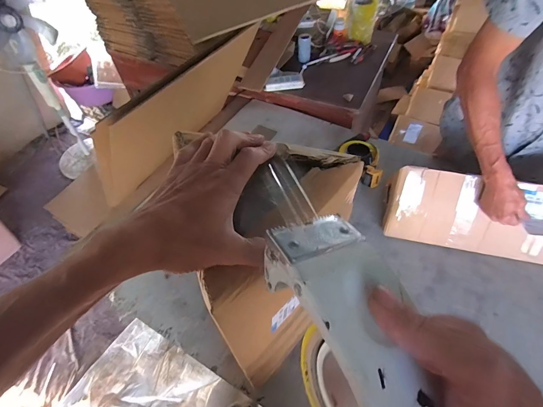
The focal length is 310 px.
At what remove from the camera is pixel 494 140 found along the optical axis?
69.0cm

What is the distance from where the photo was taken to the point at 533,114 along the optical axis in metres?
0.747

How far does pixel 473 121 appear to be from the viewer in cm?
70.5

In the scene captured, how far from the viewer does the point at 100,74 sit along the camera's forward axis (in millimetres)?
1850

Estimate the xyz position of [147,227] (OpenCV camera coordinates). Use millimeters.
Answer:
(-94, 18, 234)

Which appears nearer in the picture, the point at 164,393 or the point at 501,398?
the point at 501,398

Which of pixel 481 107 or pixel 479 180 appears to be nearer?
pixel 481 107

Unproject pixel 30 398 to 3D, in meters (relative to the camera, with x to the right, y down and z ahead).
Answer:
(-1.018, 0.823, 1.308)

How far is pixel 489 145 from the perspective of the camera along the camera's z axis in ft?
2.292

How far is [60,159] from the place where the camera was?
2.052m

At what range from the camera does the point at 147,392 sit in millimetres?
1301

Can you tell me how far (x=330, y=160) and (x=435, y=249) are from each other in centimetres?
70.1

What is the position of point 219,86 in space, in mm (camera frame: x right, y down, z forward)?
(-183, -415, 1098)

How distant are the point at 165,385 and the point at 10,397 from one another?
0.631 metres

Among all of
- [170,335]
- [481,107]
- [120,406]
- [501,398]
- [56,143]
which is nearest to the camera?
[501,398]

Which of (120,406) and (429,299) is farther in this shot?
(120,406)

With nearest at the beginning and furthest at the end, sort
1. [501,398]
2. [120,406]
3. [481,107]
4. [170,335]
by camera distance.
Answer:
1. [501,398]
2. [481,107]
3. [170,335]
4. [120,406]

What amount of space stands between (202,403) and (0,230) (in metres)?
1.339

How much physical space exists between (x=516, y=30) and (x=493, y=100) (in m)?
0.133

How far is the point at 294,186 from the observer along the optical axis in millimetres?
296

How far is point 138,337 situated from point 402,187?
1.315 m

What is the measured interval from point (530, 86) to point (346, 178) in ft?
2.216

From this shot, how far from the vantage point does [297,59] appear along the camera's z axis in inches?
54.66
